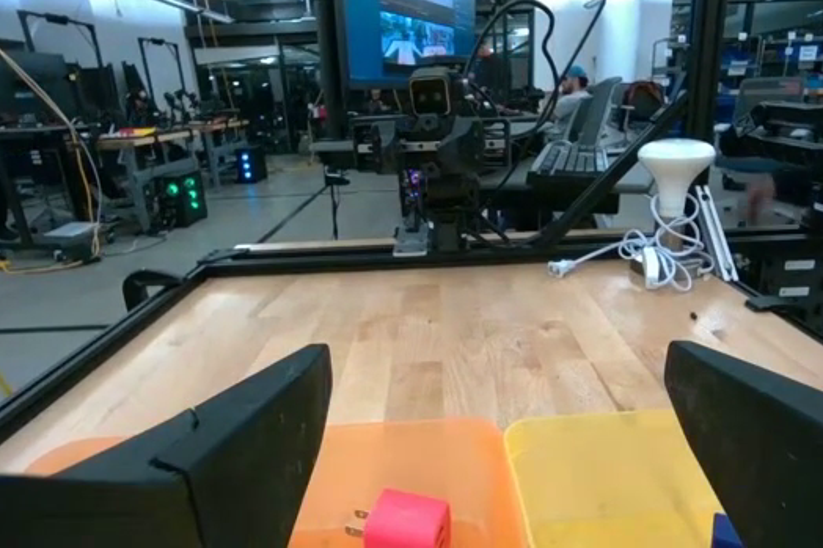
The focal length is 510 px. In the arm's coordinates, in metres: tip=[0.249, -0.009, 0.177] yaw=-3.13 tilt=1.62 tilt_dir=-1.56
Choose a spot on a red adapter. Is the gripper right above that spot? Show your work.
Red adapter: at (406, 523)
Where the gripper would land: below the picture
Offset right in the picture ≈ -0.041 m
Offset up in the picture ≈ 0.113 m
Picture right, in the arm's axes = (cos(yaw), sin(yaw)) = (cos(-3.13), sin(-3.13)) = (-1.000, -0.012)
Picture up, in the arm's axes = (-sin(yaw), cos(yaw)) = (0.012, -1.000)
Move = offset right × picture right + offset up × picture up = -0.041 × (-1.000, -0.012) + 0.113 × (0.012, -1.000) = (0.042, -0.113) m
New position = tip + move = (0.249, -0.009) + (0.042, -0.113) = (0.291, -0.122) m
Distance to move = √(0.042² + (-0.113)²) = 0.121 m
Lined up (within 0.02 m)? 0.121 ≥ 0.02, so no
